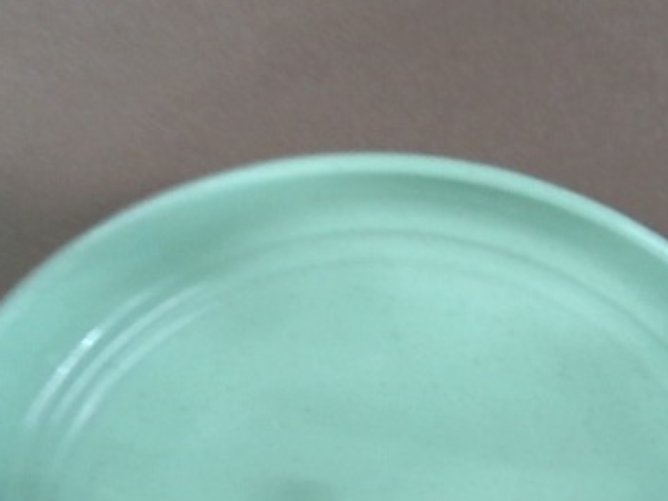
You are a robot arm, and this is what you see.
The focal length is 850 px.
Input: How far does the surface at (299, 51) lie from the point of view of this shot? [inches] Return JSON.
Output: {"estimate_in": 7.0}
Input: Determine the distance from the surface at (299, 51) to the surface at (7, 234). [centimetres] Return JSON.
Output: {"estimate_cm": 7.4}
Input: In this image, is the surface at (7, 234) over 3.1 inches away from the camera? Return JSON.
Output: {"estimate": true}
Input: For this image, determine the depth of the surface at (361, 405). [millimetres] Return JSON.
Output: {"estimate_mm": 177}
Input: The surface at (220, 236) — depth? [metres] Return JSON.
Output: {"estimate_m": 0.166}
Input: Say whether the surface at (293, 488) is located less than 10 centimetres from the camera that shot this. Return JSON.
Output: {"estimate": false}
